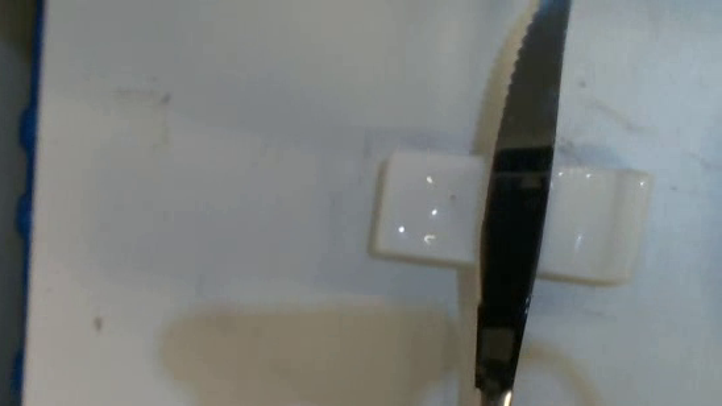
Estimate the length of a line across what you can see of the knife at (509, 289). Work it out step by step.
Real span ≈ 1.3 cm
Edge pixels: (481, 285), (529, 292)
Apparent span = √((529 - 481)² + (292 - 285)²) = 49 px
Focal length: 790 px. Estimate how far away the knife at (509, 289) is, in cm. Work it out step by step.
Distance = focal length · real span / apparent span = 790 · 1.3 / 49 = 21.0 cm
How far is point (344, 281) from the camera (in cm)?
25.7
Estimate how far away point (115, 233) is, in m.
0.272
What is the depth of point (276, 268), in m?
0.262
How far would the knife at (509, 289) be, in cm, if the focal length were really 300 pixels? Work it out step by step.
Distance = focal length · real span / apparent span = 300 · 1.3 / 49 = 8.0 cm
